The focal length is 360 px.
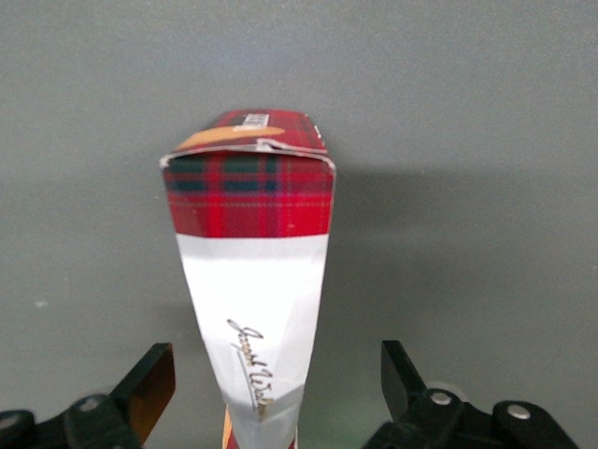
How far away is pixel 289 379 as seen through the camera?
0.101 meters

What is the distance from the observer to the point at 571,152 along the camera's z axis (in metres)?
0.186

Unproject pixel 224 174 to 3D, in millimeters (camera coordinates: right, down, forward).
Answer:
(-17, -12, 79)

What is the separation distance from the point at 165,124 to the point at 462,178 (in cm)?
15.4

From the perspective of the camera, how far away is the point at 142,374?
0.122 meters

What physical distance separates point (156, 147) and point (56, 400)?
19.0 cm

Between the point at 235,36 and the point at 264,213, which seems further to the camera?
the point at 235,36

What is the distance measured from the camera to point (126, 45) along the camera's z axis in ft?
0.537

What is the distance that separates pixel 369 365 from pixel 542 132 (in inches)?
6.55

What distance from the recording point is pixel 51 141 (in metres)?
0.179

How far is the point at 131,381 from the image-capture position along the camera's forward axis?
0.384ft

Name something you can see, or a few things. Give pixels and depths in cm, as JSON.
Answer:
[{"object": "red cookie box", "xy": [249, 280], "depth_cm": 8.7}]

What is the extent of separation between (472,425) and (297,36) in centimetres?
16.3

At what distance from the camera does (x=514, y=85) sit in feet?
0.571

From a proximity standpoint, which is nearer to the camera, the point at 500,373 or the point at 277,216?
the point at 277,216

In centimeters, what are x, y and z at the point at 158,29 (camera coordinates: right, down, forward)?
(-6.4, -9.0, 16.1)

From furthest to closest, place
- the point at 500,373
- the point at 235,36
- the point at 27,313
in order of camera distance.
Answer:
the point at 500,373 → the point at 27,313 → the point at 235,36

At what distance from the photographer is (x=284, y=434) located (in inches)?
4.40
